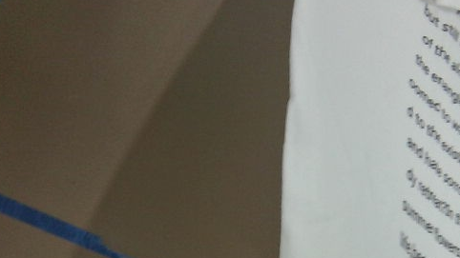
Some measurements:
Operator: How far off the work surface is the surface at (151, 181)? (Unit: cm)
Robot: 0.0 cm
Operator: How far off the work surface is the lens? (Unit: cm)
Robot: 30.0 cm
